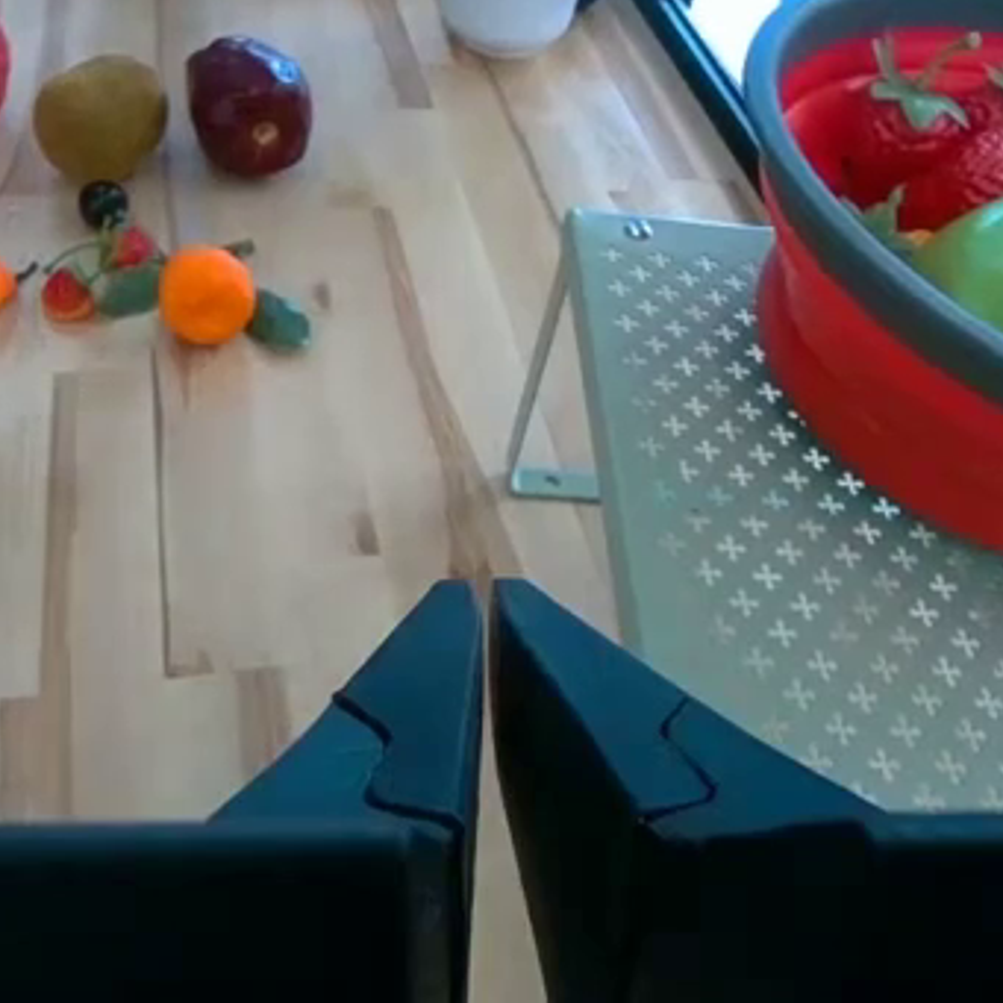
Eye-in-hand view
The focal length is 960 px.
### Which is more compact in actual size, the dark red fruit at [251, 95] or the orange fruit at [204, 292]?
The orange fruit.

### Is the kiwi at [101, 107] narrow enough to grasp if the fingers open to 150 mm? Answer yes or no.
Yes.

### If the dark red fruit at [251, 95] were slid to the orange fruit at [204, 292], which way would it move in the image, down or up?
Down.

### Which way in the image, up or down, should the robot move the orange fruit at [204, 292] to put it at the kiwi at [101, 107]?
Up.

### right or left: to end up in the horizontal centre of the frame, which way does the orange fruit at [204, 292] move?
Right.

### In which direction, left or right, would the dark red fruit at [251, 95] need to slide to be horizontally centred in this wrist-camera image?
Right.

